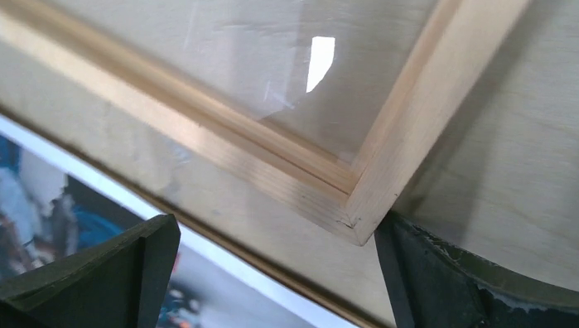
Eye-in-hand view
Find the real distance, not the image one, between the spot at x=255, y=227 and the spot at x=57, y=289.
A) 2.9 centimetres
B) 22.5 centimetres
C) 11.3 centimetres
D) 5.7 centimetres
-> C)
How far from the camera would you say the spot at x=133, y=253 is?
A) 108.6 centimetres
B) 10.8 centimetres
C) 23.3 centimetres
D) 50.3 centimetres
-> B)
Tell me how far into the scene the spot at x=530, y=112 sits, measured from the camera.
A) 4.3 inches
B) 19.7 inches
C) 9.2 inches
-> A)
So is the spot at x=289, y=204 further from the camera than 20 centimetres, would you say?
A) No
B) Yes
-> A)
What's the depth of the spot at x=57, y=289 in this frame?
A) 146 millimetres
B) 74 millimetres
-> B)
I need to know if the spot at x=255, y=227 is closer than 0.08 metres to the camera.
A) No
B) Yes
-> A)
